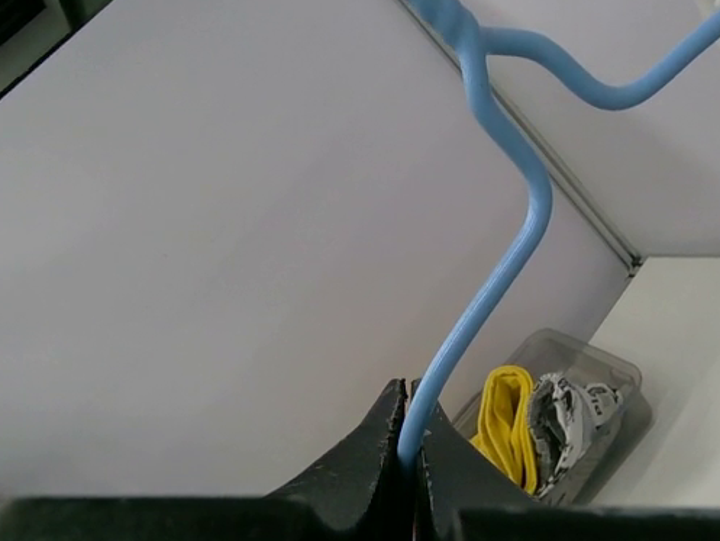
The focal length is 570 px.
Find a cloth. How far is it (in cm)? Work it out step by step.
Position in the image: (501, 438)
Edges: (476, 432), (527, 429)
Size in the image = √((527 - 476)² + (432 - 429)²) = 51 px
Real size ≈ 7.4 cm
Distance from the camera = focal length × real size / size in the image = 570 × 7.4 / 51 = 82.7 cm
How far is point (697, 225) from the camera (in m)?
0.951
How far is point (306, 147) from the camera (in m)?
0.901
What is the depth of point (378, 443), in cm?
9.8
